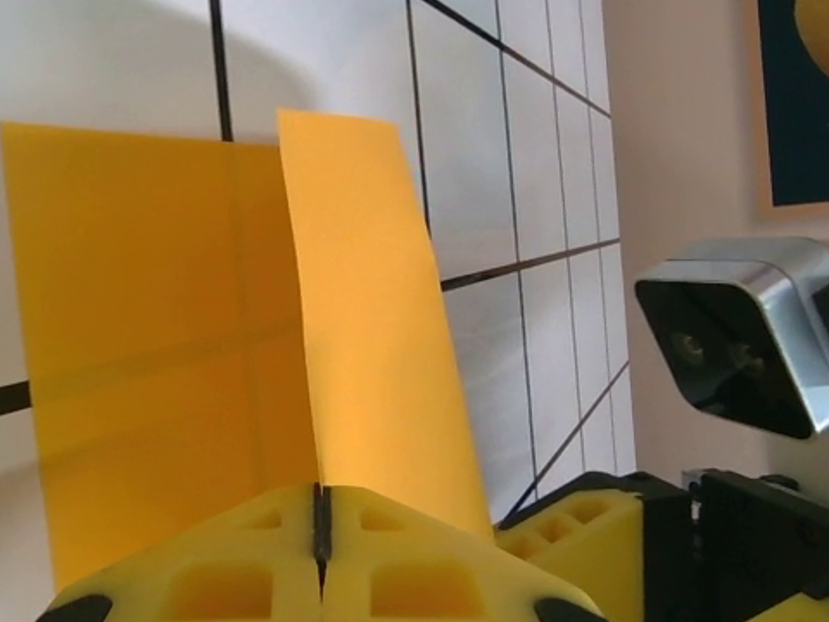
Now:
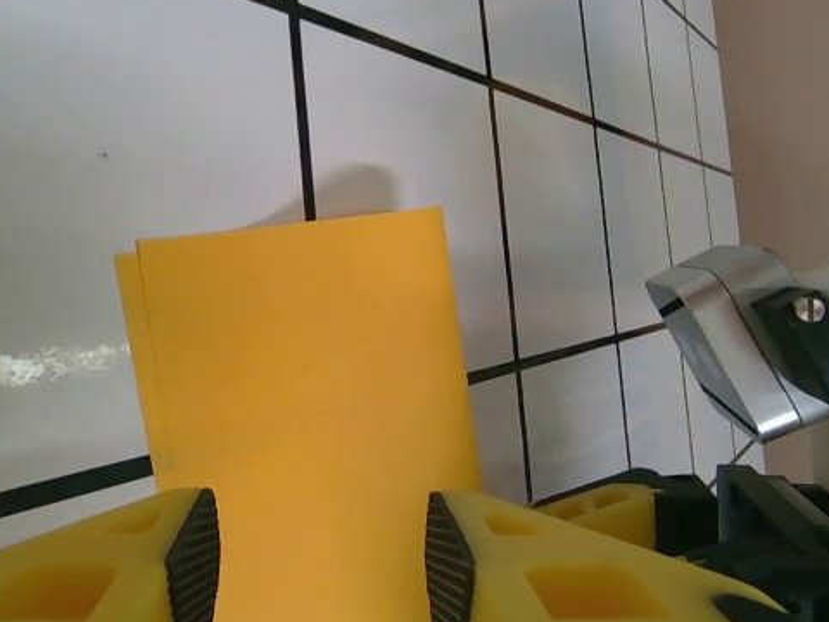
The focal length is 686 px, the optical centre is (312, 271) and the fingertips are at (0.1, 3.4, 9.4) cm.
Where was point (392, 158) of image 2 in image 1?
[313, 55]
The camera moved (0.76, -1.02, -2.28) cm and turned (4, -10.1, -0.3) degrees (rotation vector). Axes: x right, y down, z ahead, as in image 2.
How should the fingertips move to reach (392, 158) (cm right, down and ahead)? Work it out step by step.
In image 1: (313, 55)
Lens distortion: small
Corrected for the turn = (313, 55) rotated by (-4, 10.1, 0.3) degrees = (435, 104)
Disparity in y = 104 − 158 = -54 px
Pixels from centre = 104 − 271 = -167 px
Depth = (focal length × move down − pixels from centre × move ahead) / disparity = (686 × (-1.02) − (-167) × (-2.28)) / (-54) = (-699.72 − 380.76) / (-54) = -1080.48 / (-54) = 20.0 cm
Right of the camera = (x − centre x) × depth / focal length = (392 − 312) × 20.0 / 686 = 2.3 cm
Down from the camera = (y − centre y) × depth / focal length = (158 − 271) × 20.0 / 686 = -3.3 cm
From the fingertips = (right, down, depth) − fingertips = (2.3, -3.3, 20.0) − (0.1, 3.4, 9.4) = (2.2, -6.7, 10.6) cm
Would closing now pinch that exact spot? no
